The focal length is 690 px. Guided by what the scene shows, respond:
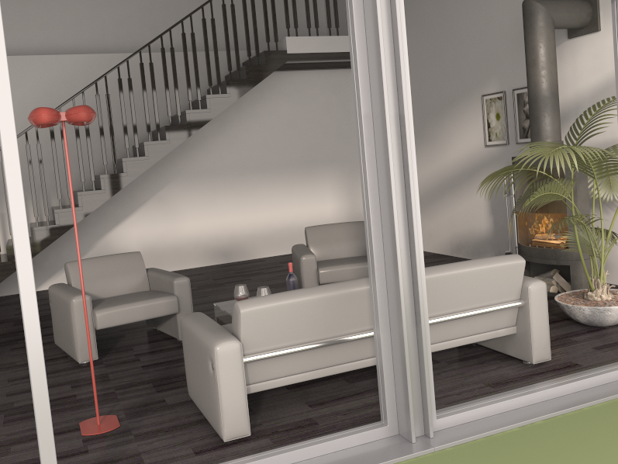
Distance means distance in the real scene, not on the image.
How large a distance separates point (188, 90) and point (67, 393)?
4.85m

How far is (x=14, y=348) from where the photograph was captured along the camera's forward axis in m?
6.01

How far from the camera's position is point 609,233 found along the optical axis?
5029 mm

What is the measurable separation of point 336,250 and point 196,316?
9.66 feet

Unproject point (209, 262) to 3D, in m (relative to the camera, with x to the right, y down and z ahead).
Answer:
(-1.41, 0.43, 9.80)

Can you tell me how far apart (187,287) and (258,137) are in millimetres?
4713

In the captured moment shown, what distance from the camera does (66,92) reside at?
8.94 m

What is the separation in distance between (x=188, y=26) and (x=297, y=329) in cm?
793

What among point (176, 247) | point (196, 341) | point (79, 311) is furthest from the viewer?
point (176, 247)

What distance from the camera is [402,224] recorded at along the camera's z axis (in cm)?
323

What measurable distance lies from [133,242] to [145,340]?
3.76 meters

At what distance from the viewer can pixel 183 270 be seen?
9587 mm

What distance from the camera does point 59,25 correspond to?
9.78 metres

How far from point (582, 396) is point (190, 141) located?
7033 millimetres

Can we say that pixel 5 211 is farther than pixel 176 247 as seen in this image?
No

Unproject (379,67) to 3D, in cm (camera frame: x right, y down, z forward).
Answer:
(32, -75, 310)

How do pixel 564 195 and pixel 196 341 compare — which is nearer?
pixel 196 341

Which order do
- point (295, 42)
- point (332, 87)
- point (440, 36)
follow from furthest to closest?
point (332, 87) → point (295, 42) → point (440, 36)

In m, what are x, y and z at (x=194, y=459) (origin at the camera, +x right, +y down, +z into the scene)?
(-0.56, 1.10, 3.39)

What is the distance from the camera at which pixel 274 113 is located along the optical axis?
10011 mm

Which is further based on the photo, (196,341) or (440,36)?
(440,36)

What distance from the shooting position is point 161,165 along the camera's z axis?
9.46 meters

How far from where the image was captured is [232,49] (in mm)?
10730
